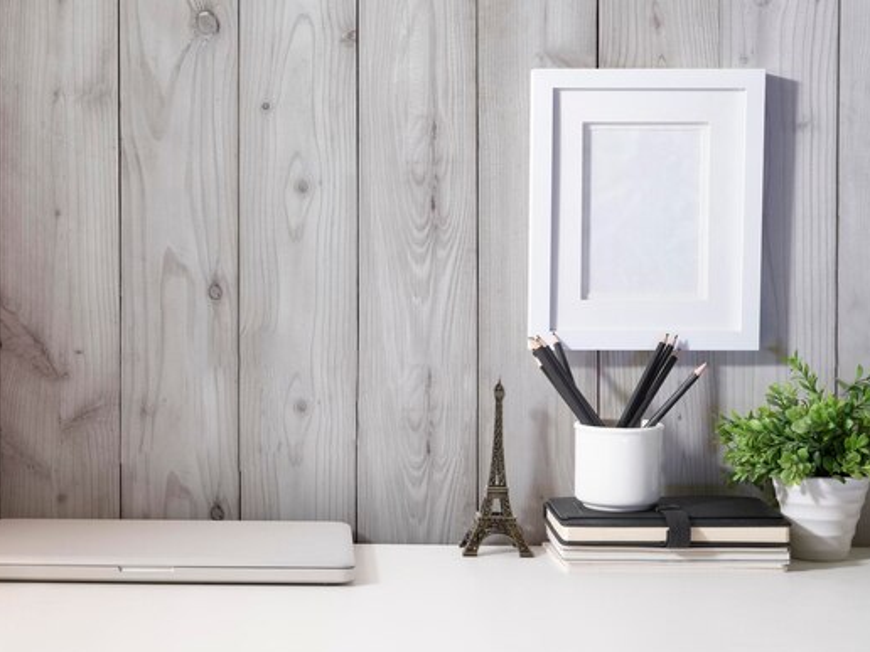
the white plant pot z-depth:
1.31 meters
camera depth of the black pencil at <644, 381>:
1.32 meters
depth to the white notebook at <152, 553>:
1.26 meters
the white ceramic cup at <617, 467> camera range:
1.30 meters
the black notebook at <656, 529> distance from viewpoint:
1.28 meters
depth to the spot at <139, 74>:
1.39 meters
the eiffel tower figurine z distance from camera:
1.34 meters
camera depth of the spot at <621, 74>:
1.37 meters
